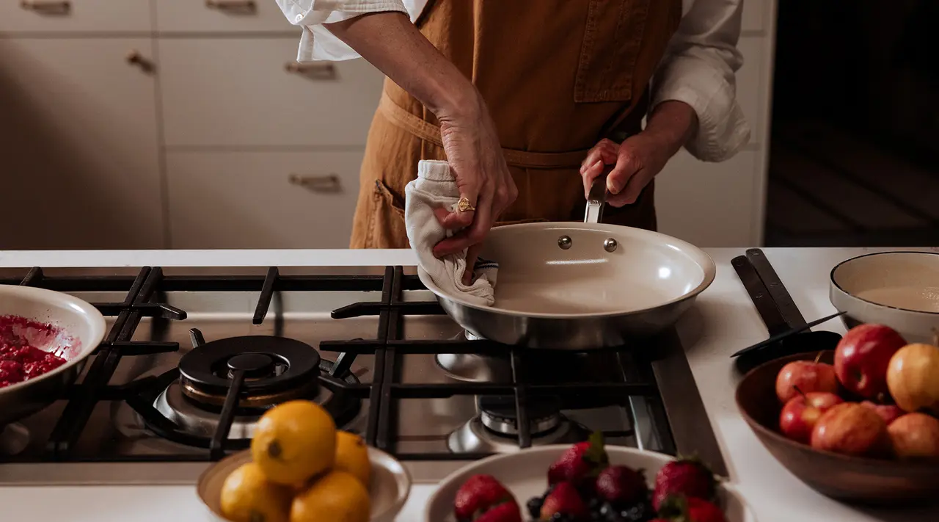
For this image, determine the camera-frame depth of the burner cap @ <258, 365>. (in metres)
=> 1.48 m.
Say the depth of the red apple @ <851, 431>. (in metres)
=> 1.26 m.
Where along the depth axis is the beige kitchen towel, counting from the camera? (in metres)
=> 1.60 m.
